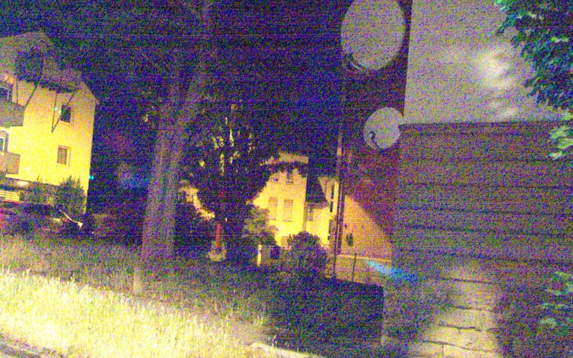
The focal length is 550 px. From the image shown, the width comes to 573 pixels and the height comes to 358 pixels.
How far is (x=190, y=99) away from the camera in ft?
37.8

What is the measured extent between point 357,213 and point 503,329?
50.4 feet

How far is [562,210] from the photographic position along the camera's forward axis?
697 cm

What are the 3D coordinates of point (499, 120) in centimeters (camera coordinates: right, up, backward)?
(255, 66, -738)

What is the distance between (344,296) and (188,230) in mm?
8732

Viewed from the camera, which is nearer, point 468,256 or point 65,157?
point 468,256

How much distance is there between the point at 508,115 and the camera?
7366 millimetres

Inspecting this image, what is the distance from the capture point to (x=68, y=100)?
3489 centimetres

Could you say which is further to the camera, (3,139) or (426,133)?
(3,139)

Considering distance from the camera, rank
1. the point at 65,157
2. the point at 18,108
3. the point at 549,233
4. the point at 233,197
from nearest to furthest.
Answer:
the point at 549,233
the point at 233,197
the point at 18,108
the point at 65,157

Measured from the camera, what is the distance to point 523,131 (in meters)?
7.26

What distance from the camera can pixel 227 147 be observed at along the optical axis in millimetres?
23344

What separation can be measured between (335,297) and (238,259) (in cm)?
590

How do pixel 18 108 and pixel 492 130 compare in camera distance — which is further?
pixel 18 108

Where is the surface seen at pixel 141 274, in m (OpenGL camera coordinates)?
(-2.59, -1.65, -9.58)

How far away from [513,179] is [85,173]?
33.5 m

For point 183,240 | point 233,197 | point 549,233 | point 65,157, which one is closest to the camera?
point 549,233

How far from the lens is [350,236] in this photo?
22.3m

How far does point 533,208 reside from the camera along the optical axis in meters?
7.09

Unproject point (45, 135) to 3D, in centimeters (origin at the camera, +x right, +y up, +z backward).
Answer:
(-1501, 269, -3308)

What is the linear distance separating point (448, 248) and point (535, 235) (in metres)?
0.95

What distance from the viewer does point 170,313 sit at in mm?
7967

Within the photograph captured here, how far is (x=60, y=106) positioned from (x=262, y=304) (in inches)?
1137
